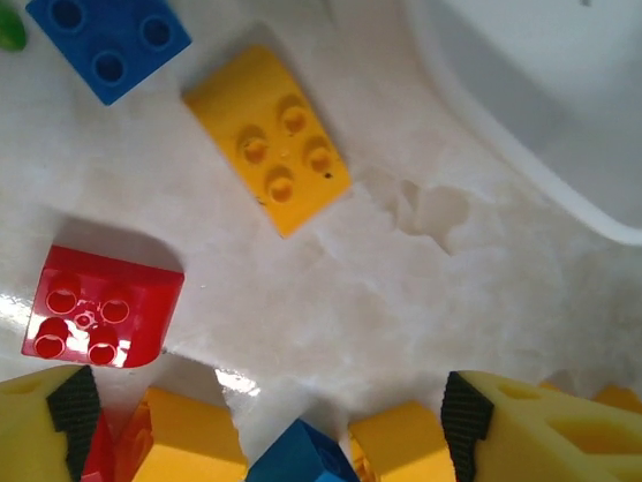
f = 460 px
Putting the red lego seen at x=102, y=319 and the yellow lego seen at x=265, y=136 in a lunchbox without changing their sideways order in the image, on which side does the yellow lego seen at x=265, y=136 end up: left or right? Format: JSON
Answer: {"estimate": "right"}
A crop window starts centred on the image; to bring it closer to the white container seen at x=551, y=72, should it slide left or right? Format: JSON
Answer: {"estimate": "right"}
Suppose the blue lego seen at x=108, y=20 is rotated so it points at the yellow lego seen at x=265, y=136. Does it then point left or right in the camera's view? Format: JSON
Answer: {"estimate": "right"}
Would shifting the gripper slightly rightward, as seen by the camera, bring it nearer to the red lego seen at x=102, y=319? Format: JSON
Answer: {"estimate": "no"}
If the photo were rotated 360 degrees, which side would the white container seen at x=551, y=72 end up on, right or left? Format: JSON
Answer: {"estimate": "right"}
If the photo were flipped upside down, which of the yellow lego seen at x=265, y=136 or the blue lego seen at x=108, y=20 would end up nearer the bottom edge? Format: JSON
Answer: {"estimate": "the blue lego"}
